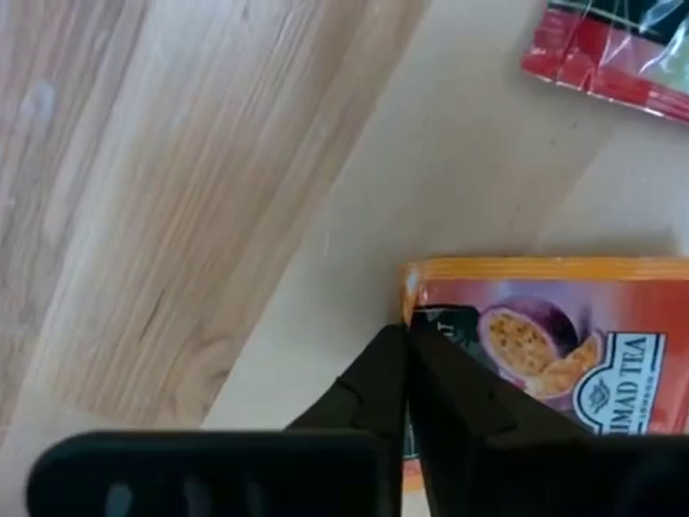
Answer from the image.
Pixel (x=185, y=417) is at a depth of 0.117 m.
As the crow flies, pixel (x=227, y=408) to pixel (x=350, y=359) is 0.034 m.
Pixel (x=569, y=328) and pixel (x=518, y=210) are 0.027 m apart.
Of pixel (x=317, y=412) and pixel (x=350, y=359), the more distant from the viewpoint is pixel (x=350, y=359).
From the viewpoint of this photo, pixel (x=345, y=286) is 0.103 m away.
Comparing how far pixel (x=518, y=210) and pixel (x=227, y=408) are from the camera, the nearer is pixel (x=518, y=210).
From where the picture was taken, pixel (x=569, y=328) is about 0.095 m away.
